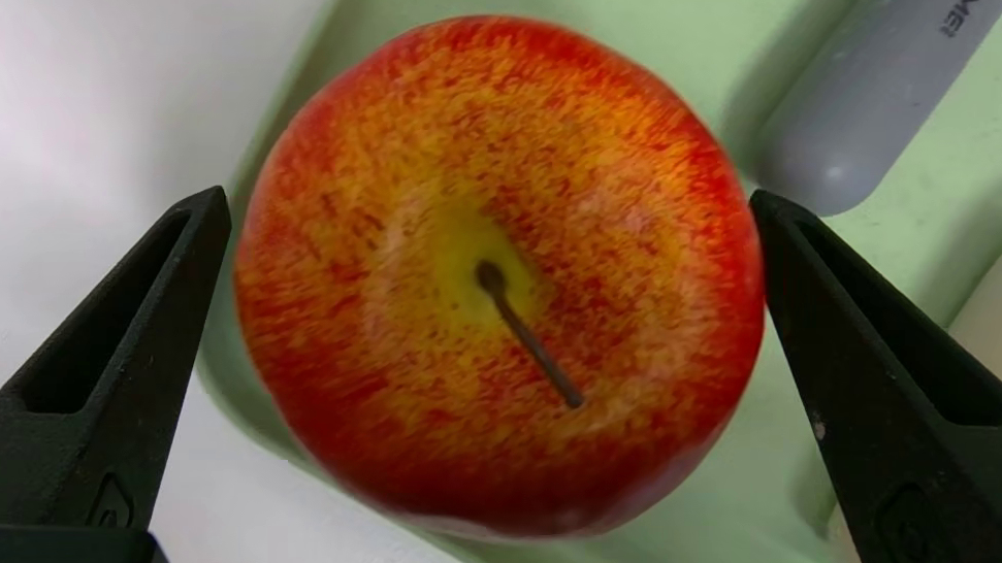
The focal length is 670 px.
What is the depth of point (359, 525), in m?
0.16
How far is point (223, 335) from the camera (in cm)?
15.7
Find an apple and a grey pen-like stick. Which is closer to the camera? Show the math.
Apple: pixel (497, 277), depth ≈ 8.8 cm
Grey pen-like stick: pixel (904, 41), depth ≈ 12.1 cm
Comparison: 8.8 < 12.1
Answer: apple
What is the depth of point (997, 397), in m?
0.07
